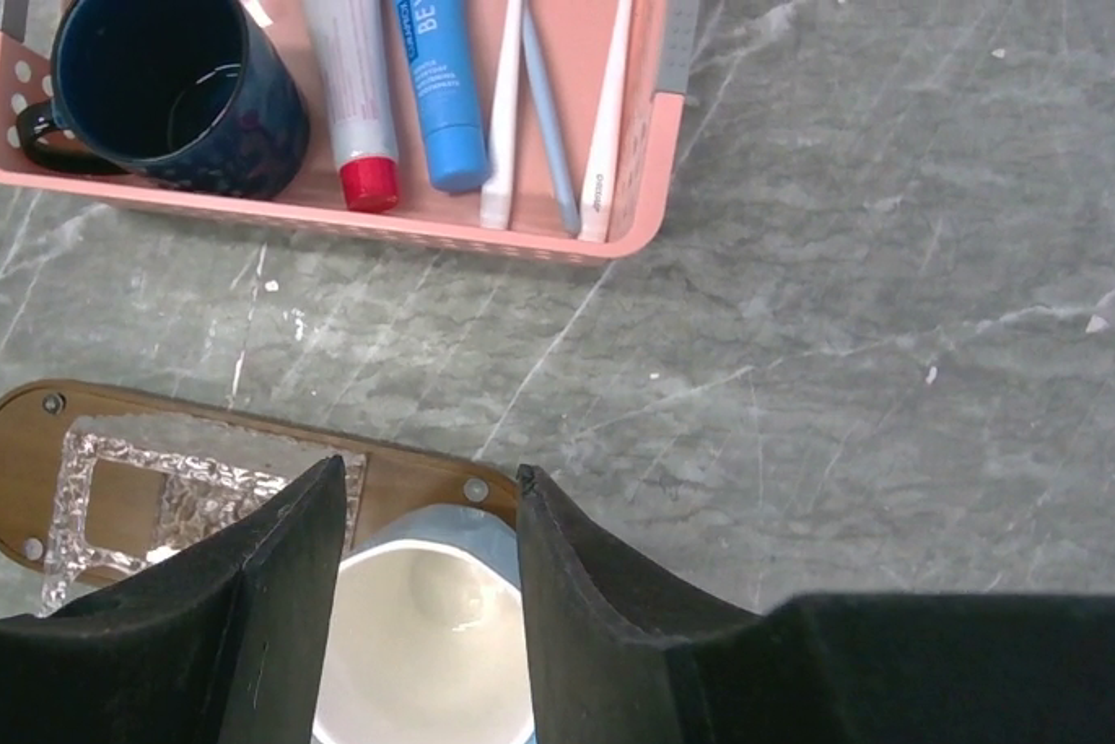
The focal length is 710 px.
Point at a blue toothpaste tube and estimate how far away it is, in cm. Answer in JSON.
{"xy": [441, 78], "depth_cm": 33.1}
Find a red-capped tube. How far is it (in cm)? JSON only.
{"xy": [350, 90], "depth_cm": 33.7}
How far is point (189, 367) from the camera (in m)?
0.381
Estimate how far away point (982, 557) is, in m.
0.332
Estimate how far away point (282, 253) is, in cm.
37.3
